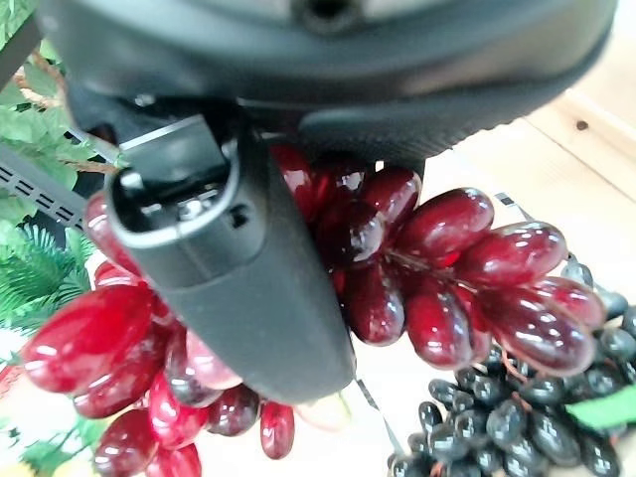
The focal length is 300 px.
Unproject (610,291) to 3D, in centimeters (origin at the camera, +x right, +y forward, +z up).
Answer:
(18.4, 18.2, -2.8)

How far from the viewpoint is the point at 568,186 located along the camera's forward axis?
211mm

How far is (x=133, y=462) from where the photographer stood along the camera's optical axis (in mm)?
88

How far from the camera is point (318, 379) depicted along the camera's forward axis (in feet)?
0.258

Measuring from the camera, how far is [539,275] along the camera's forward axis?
3.56 inches

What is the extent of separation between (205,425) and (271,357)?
0.050m

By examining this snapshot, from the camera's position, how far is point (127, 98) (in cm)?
4.9

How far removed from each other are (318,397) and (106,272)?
0.269 feet

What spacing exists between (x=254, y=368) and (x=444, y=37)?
0.236 ft

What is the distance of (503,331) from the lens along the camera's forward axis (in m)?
0.089

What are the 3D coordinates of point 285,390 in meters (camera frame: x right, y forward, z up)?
(-0.008, 0.078, -0.038)

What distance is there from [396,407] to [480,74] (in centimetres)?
24.9

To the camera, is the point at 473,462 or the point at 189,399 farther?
the point at 473,462

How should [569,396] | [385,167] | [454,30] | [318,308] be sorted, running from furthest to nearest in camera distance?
1. [569,396]
2. [385,167]
3. [318,308]
4. [454,30]

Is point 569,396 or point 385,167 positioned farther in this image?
point 569,396

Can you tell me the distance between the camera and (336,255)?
0.273 ft

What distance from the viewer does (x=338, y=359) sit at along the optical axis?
7.8 centimetres
